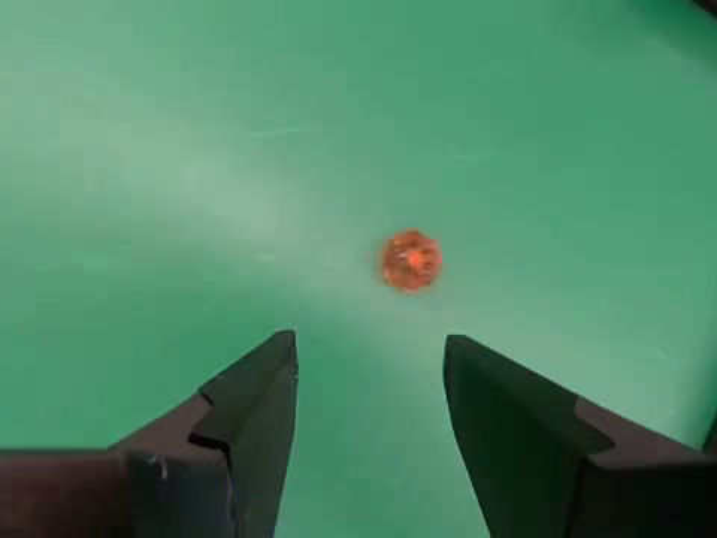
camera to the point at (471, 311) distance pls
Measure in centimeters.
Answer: The camera is 18.1 centimetres from the point at (471, 311).
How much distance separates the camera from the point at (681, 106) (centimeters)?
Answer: It's about 20.0 centimetres away.
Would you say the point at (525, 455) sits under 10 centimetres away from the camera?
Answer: yes
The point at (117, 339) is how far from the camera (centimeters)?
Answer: Depth: 16.2 centimetres.
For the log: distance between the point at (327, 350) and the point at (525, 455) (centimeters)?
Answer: approx 10.4 centimetres
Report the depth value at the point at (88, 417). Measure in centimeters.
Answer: Maybe 15.9 centimetres.
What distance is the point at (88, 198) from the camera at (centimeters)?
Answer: Depth: 16.3 centimetres.
